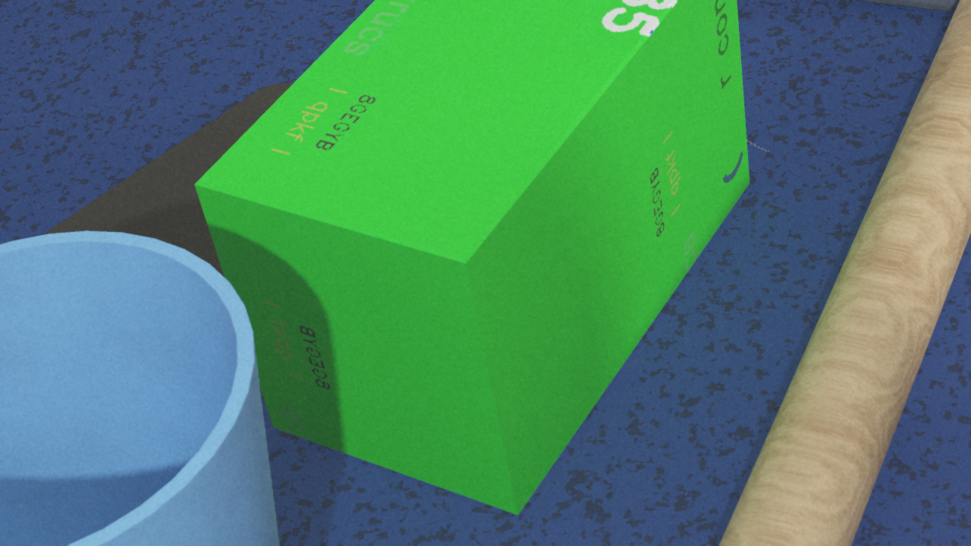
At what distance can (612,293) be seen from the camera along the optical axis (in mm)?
439

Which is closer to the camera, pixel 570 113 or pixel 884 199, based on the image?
pixel 570 113

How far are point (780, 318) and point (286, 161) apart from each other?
13.0 cm

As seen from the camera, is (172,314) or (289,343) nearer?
(172,314)

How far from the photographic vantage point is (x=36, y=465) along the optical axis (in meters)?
0.396

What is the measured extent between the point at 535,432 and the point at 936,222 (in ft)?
0.349

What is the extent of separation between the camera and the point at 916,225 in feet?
1.441

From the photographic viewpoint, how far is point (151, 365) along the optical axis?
15.08 inches

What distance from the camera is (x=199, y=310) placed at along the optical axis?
0.364 metres

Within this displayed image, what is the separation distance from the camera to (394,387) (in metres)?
0.416

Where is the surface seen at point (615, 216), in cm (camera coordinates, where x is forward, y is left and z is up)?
(42.9, -2.9, 1.3)

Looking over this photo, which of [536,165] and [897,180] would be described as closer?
[536,165]

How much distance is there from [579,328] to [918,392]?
79mm

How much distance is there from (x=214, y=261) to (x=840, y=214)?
0.528ft

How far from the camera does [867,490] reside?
1.302 ft

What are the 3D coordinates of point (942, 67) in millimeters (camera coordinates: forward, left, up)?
(484, -116, 52)

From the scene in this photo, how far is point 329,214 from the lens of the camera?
1.279 feet
